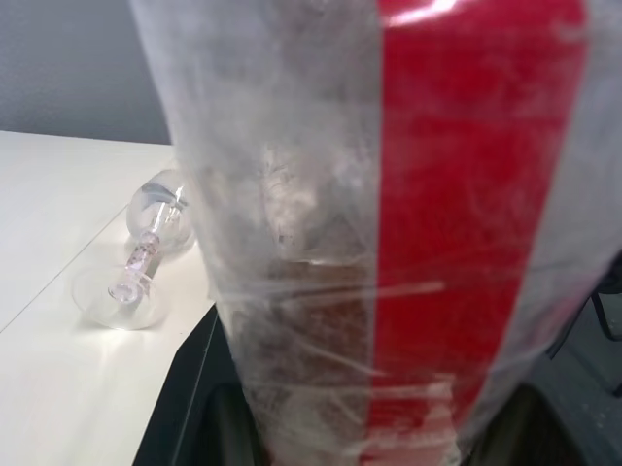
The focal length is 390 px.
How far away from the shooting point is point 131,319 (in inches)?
12.36

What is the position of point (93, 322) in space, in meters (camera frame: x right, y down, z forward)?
(-0.178, 0.073, 0.312)

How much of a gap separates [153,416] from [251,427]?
1.9 centimetres

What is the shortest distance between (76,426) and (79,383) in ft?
0.105

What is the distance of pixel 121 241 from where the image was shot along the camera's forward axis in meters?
0.402

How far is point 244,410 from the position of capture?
61mm

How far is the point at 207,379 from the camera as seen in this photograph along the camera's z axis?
0.062m

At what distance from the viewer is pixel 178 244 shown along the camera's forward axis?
38.5 centimetres

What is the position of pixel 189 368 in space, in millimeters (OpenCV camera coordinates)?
(-20, 22, 63)

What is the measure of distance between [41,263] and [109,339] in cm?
13.2

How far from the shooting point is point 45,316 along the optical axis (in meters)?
0.316

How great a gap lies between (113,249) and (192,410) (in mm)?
379

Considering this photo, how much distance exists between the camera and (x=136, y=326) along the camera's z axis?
310 mm

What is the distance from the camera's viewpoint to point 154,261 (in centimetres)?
36.5

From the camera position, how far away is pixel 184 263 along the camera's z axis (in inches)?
14.70

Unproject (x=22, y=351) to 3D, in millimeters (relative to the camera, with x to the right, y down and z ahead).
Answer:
(-216, 89, 284)

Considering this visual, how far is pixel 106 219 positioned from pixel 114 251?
0.071m
